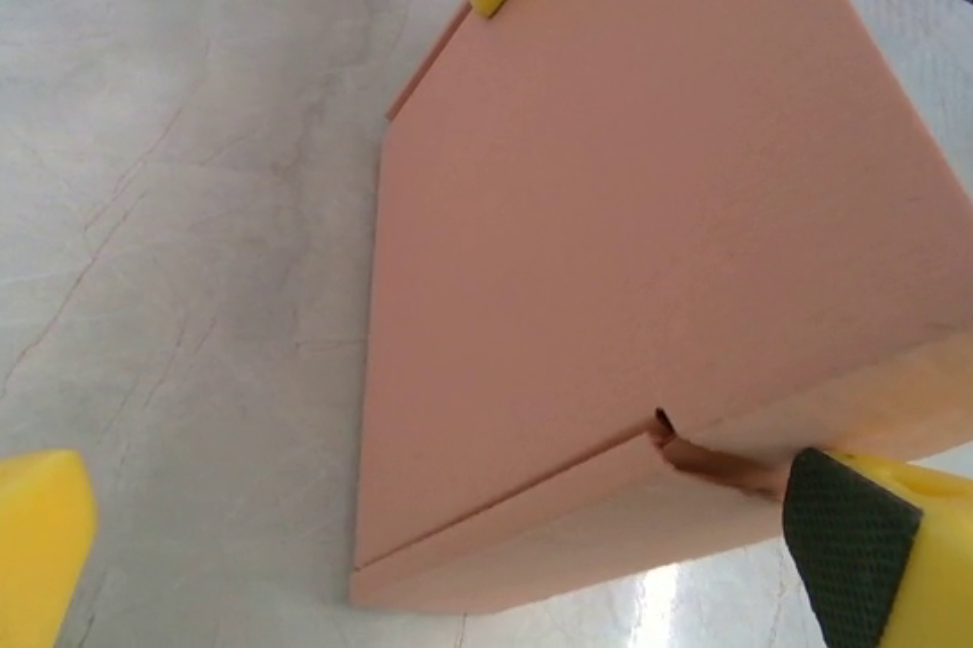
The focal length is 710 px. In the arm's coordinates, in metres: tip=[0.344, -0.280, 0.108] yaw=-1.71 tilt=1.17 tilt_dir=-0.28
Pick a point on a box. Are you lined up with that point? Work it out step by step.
Box: pixel (643, 187)
Where the gripper would land, going straight down: (326, 618)
Error right in the image ≈ 0.028 m
Error up in the image ≈ 0.044 m
Image right, in the arm's axes = (cos(yaw), sin(yaw)) = (cos(-1.71), sin(-1.71)) = (-0.139, -0.990)
Image up, in the arm's axes = (-sin(yaw), cos(yaw)) = (0.990, -0.139)
Move = error right × image right + error up × image up = 0.028 × (-0.139, -0.990) + 0.044 × (0.990, -0.139) = (0.040, -0.034) m
Target = tip + move = (0.344, -0.280) + (0.040, -0.034) = (0.384, -0.314) m
Distance to move = √(0.040² + (-0.034)²) = 0.052 m
Lined up (within 0.02 m)? 0.052 ≥ 0.02, so no
